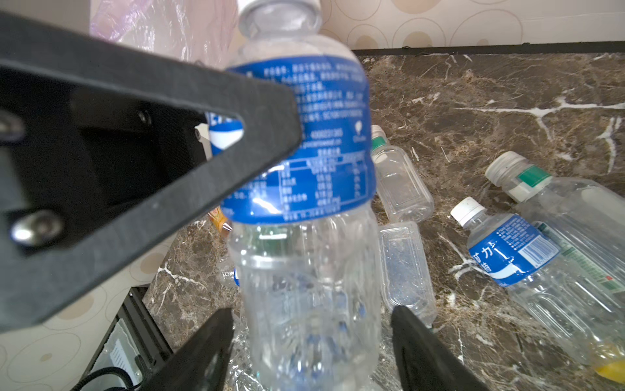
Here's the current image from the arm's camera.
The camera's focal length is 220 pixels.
Measuring x from the photo's centre, increasing to the left, is the Pocari bottle seen at [543, 280]'s horizontal error negative or positive?
A) positive
B) negative
B)
If I draw an arrow from the Pocari bottle seen at [543, 280] to the gripper, does it point left or right?
A) left
B) right
A)
